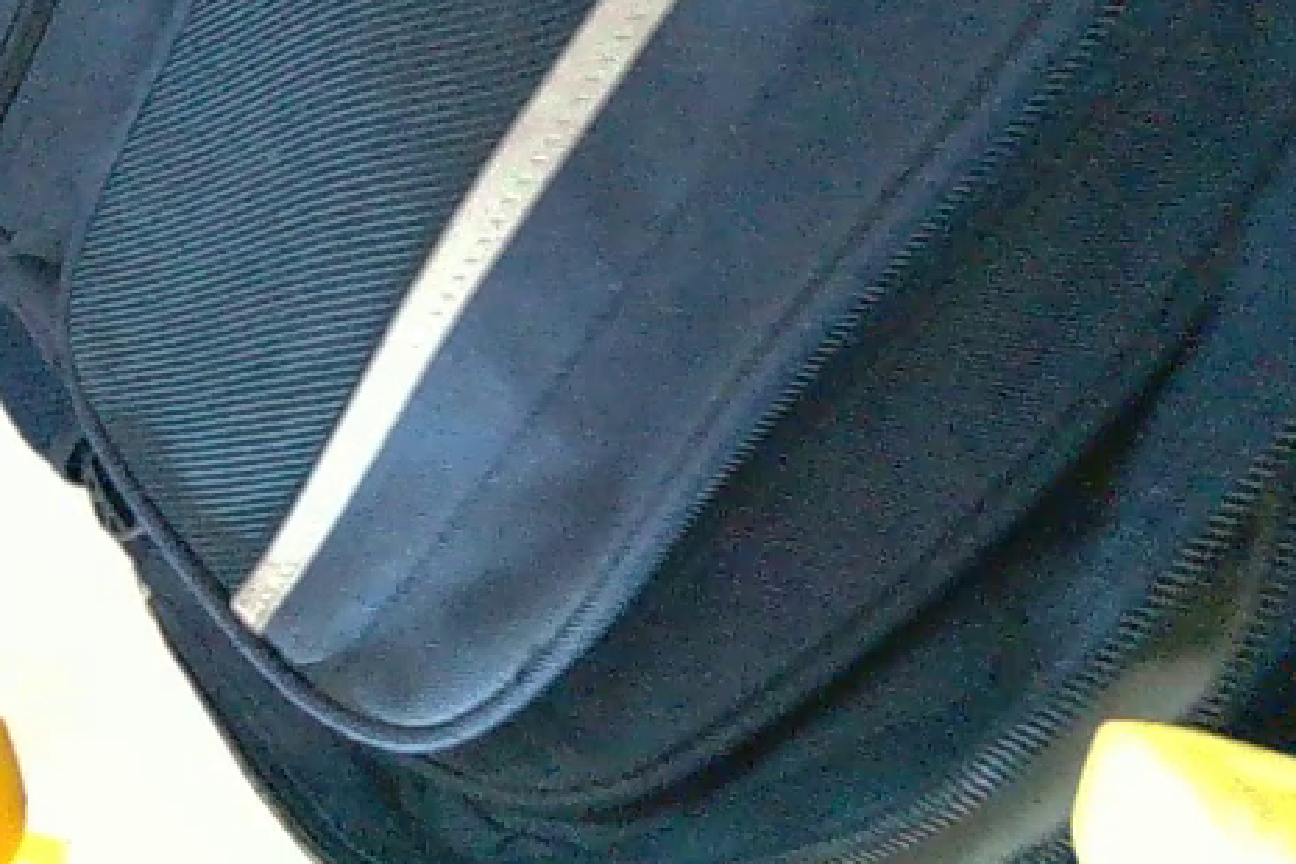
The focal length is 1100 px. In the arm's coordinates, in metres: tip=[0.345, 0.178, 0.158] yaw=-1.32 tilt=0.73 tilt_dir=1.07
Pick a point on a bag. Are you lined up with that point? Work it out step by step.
Bag: pixel (709, 271)
Spot straight below the gripper: (863, 608)
Offset right in the image ≈ -0.019 m
Offset up in the image ≈ 0.050 m
Image right, in the arm's axes = (cos(yaw), sin(yaw)) = (cos(-1.32), sin(-1.32)) = (0.248, -0.969)
Image up, in the arm's axes = (-sin(yaw), cos(yaw)) = (0.969, 0.248)
Move = offset right × image right + offset up × image up = -0.019 × (0.248, -0.969) + 0.050 × (0.969, 0.248) = (0.044, 0.031) m
Goal = tip + move = (0.345, 0.178) + (0.044, 0.031) = (0.389, 0.209) m
Distance to move = √(0.044² + 0.031²) = 0.054 m
Lined up (within 0.02 m)? 0.054 ≥ 0.02, so no
